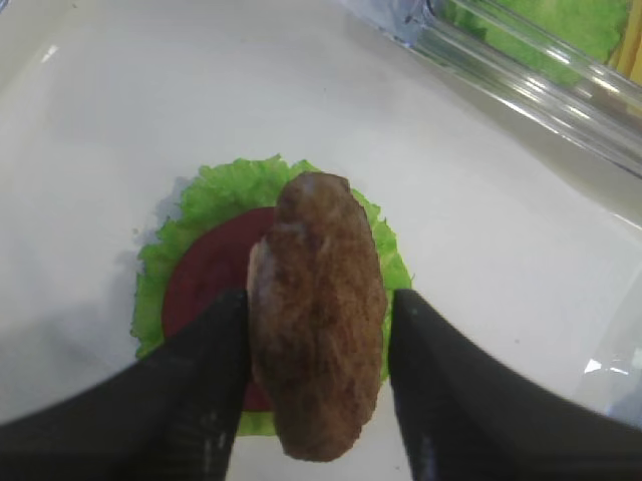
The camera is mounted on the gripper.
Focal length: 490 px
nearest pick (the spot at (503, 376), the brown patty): The spot at (503, 376)
